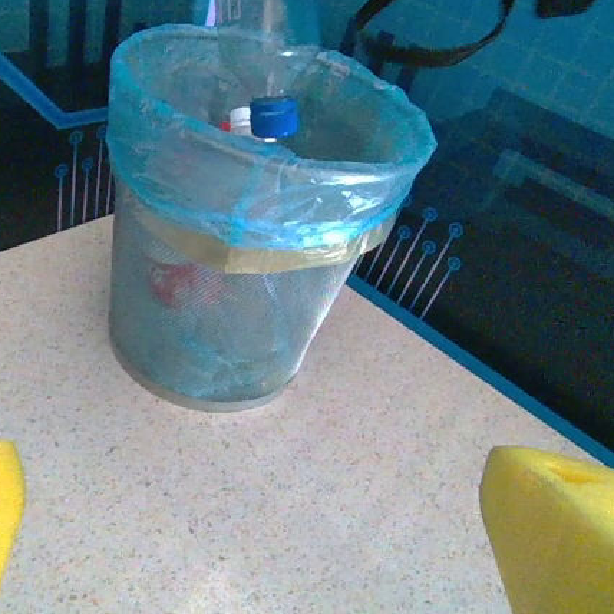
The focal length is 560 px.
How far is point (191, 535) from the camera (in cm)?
44.1
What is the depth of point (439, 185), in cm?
66.8
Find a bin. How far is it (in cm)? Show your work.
Position in the image: (214, 299)
Opposite edges: (108, 146), (348, 278)
Size in the image = sqrt((348 - 108)^2 + (278 - 146)^2) = 274 px
Physical size: about 21.6 cm
Depth = focal length * physical size / size in the image = 560 * 21.6 / 274 = 44.1 cm
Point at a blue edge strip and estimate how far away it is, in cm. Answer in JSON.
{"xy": [469, 359], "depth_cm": 70.2}
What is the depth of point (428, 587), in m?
0.451
